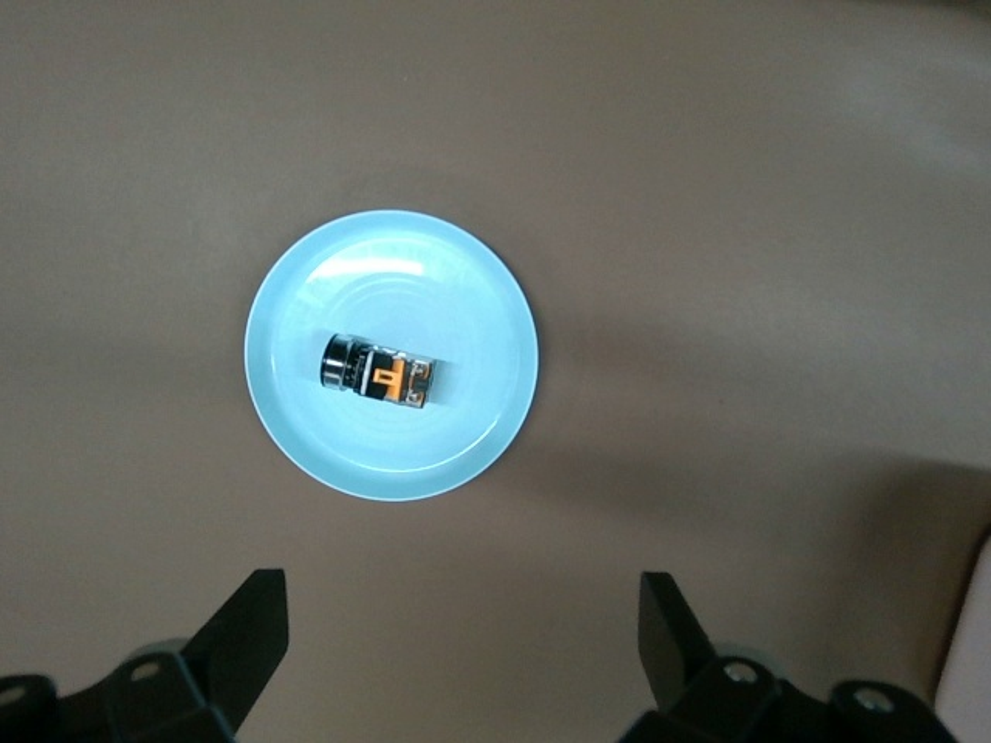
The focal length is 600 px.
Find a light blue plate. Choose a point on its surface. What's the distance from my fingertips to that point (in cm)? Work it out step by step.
Where the fingertips would meet: at (462, 604), depth ~ 16.4 cm
Light blue plate: at (400, 279), depth ~ 38.6 cm
Ahead = object depth - fingertip depth = 38.6 - 16.4 = 22.2 cm
Right of the fingertips ~ -5.4 cm
Down from the fingertips ~ -12.6 cm
Straight-line distance = sqrt(ahead**2 + right**2 + down**2) = sqrt(22.2**2 + (-5.4)**2 + (-12.6)**2) = 26.1 cm
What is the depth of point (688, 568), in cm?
42.5
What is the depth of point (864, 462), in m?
0.417
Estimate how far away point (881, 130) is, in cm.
38.4
